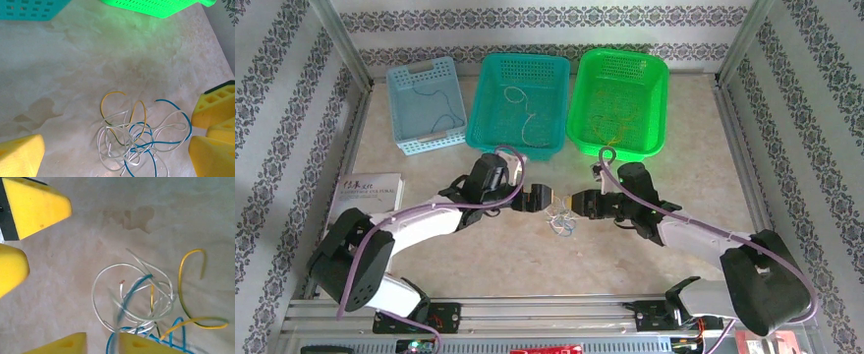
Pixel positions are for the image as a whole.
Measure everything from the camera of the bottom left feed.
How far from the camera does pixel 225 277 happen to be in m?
0.16

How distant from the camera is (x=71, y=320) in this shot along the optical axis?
0.857 ft

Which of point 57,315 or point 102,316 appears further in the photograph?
point 57,315

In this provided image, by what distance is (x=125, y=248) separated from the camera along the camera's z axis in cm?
22.9

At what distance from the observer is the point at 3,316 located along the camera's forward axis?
0.39 m

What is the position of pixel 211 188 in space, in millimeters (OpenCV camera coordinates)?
(75, -61, 181)

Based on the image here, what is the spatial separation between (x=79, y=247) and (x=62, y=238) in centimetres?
4.9

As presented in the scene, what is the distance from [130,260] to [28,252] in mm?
235

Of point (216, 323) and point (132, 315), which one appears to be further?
point (132, 315)

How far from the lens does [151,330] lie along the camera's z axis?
18.9cm

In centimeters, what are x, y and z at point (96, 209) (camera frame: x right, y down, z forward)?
(-2.7, -7.0, 27.7)

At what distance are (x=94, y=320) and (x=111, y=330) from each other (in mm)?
27

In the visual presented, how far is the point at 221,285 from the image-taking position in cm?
16.1

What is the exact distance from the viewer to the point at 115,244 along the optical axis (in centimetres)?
24.0

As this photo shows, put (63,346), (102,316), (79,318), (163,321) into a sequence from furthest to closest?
(79,318)
(102,316)
(163,321)
(63,346)

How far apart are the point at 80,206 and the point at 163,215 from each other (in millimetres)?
138

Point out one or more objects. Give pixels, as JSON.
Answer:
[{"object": "blurred blue strand", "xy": [119, 313]}]

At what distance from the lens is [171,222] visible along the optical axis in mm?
200
